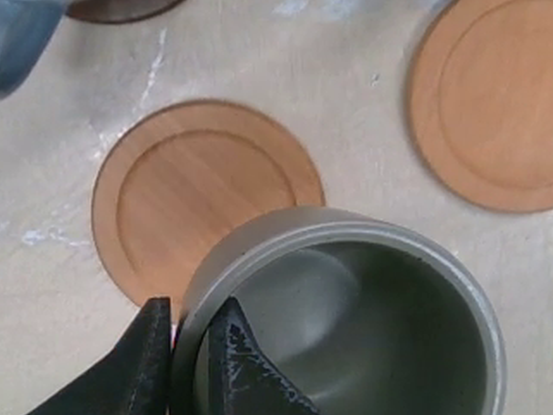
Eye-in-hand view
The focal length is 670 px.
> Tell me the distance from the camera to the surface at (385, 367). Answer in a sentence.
The z-distance from the camera to the surface at (385, 367) is 168 millimetres.
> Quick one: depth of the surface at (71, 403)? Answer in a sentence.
The camera sees the surface at (71, 403) at a depth of 87 millimetres.
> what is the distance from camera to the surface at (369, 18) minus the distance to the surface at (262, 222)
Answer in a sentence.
The depth gap between the surface at (262, 222) and the farther surface at (369, 18) is 96 millimetres.
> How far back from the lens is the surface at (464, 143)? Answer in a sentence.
The camera's distance to the surface at (464, 143) comes out to 256 millimetres.
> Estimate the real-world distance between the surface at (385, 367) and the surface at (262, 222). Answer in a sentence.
The vector from the surface at (385, 367) to the surface at (262, 222) has a length of 49 millimetres.
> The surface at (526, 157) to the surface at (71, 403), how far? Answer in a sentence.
The segment joining the surface at (526, 157) and the surface at (71, 403) has a length of 214 millimetres.
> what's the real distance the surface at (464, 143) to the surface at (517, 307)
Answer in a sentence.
The direct distance between the surface at (464, 143) and the surface at (517, 307) works out to 73 millimetres.
